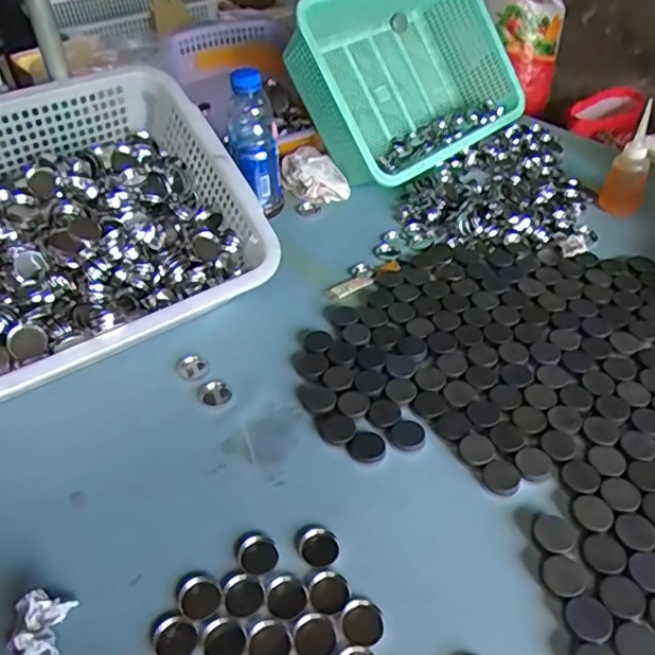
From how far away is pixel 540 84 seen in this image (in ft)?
6.995

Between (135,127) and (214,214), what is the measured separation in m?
0.189

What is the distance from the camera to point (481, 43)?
1.079m

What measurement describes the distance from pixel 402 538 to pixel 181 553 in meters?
0.191

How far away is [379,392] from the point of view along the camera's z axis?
627 mm

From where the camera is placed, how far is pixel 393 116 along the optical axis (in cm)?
104.3

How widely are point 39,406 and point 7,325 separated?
113mm

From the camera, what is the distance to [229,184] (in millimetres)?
717

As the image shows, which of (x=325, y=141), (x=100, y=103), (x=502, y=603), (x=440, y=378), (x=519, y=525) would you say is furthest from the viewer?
(x=325, y=141)

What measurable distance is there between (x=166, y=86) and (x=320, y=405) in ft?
1.460

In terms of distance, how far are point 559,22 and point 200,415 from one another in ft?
6.756

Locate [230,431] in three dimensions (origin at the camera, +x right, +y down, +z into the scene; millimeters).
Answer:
(-99, 107, 608)

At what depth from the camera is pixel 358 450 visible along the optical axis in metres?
0.578

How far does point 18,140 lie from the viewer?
2.352 ft

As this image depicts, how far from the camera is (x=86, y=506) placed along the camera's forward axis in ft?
1.842

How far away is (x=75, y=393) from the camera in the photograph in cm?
66.4

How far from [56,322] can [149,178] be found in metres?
0.220

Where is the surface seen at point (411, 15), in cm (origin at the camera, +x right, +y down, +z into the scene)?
(15.2, -56.4, 107.2)

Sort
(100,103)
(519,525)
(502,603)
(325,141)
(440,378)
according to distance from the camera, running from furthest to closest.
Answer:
(325,141)
(100,103)
(440,378)
(519,525)
(502,603)

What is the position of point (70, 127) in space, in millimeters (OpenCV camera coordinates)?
(-318, -247, 733)

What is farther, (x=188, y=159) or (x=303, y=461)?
(x=188, y=159)

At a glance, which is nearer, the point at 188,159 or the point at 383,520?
the point at 383,520
